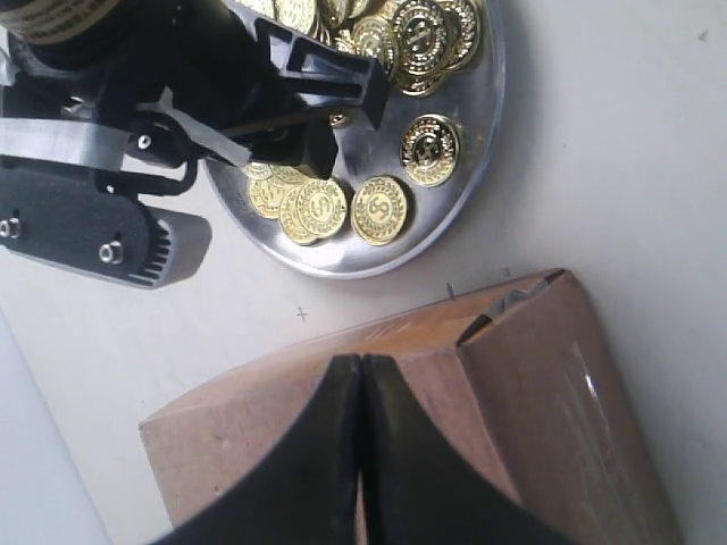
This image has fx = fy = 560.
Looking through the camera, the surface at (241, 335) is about 38.1 centimeters away.
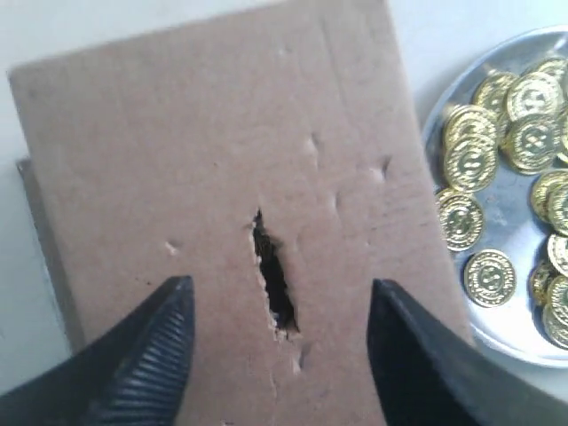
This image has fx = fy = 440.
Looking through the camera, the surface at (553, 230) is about 27.2 centimeters away.
